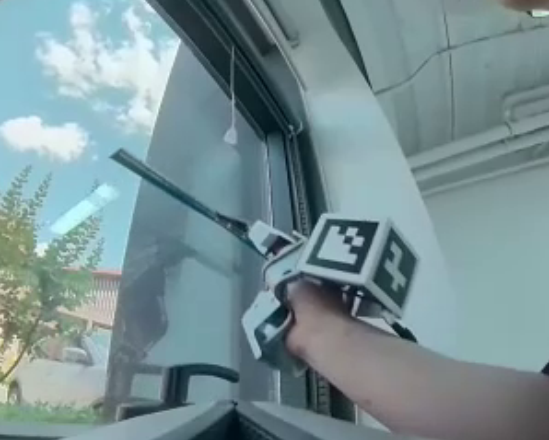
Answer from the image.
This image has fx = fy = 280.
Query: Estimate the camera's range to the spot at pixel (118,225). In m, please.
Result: 0.393 meters
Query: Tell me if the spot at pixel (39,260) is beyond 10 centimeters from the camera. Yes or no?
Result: yes
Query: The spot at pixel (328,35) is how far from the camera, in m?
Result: 1.160 meters
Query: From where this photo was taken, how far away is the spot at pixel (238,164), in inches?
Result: 29.2 inches
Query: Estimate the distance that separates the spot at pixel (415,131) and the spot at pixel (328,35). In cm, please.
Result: 134.5 centimeters
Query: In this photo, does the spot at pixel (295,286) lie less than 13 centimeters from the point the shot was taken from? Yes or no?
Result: no
